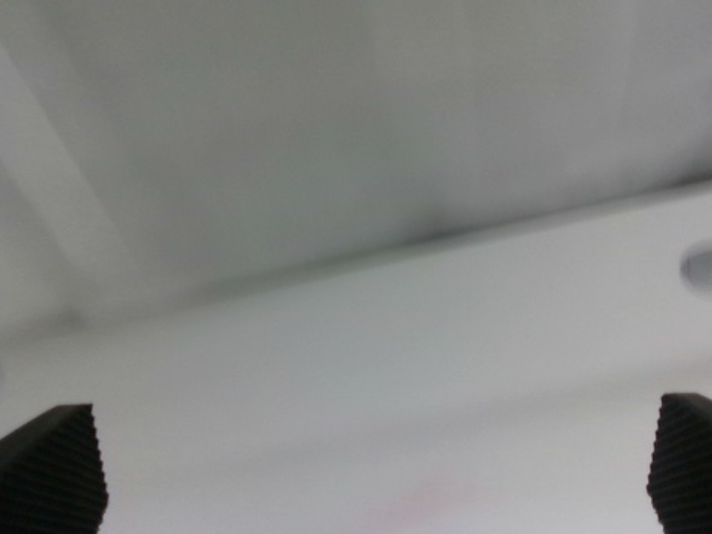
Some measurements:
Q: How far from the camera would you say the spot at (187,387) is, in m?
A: It's 0.572 m away.
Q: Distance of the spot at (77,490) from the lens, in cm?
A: Looks like 10.9 cm.
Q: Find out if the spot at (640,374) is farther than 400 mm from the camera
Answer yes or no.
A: yes
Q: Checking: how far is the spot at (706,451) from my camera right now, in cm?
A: I'd estimate 10.2 cm.
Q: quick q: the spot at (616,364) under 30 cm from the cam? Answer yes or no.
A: no
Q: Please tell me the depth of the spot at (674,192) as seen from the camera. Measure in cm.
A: That's 61.5 cm.
